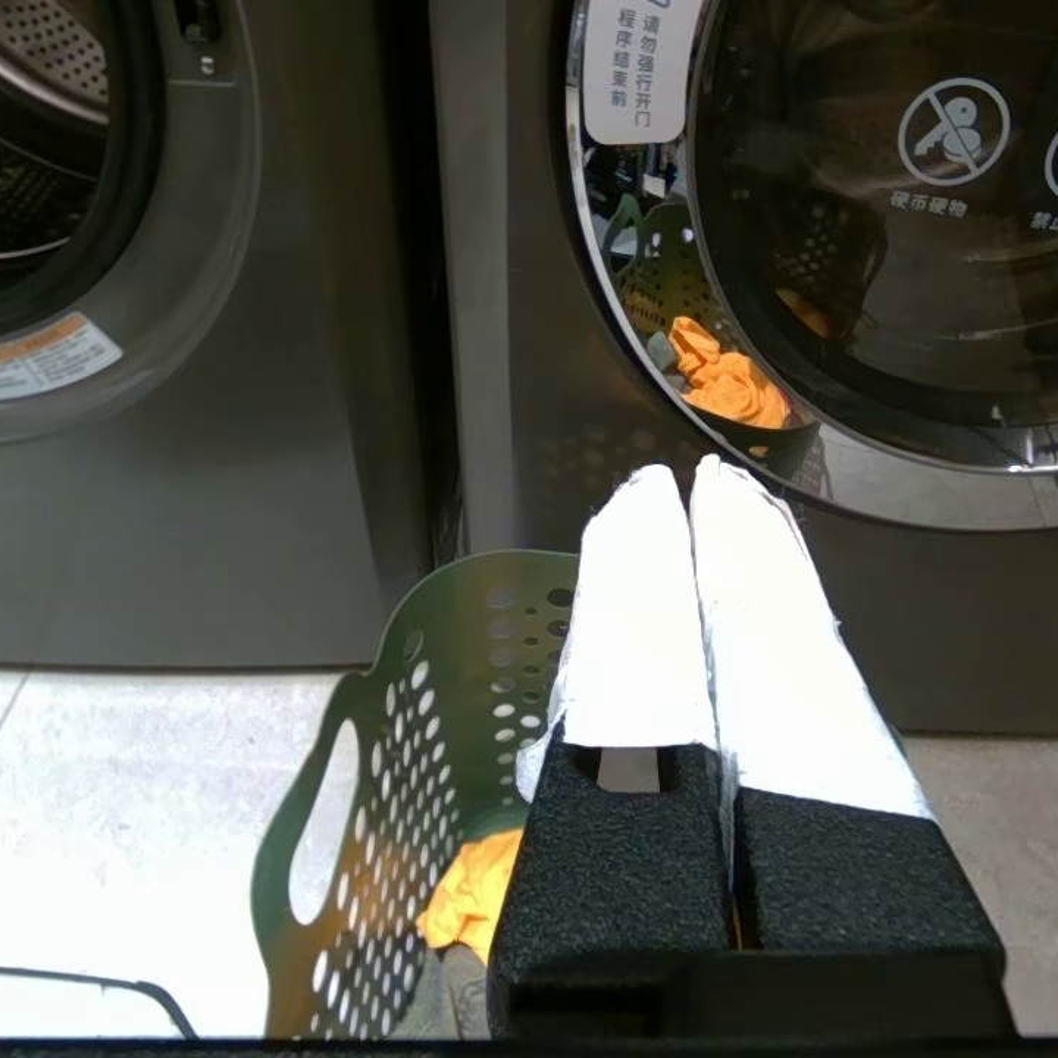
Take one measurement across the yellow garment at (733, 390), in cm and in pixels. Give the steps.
True size: about 8.5 cm
Edge pixels: (674, 349), (784, 425)
Apparent size = sqrt((784 - 674)^2 + (425 - 349)^2) = 134 px
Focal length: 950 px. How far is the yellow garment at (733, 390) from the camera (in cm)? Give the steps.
Depth = focal length * true size / apparent size = 950 * 8.5 / 134 = 60.3 cm
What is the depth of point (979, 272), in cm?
51.9
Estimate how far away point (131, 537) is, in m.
0.733
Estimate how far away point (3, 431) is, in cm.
65.2
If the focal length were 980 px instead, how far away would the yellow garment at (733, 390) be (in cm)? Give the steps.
Depth = focal length * true size / apparent size = 980 * 8.5 / 134 = 62.2 cm
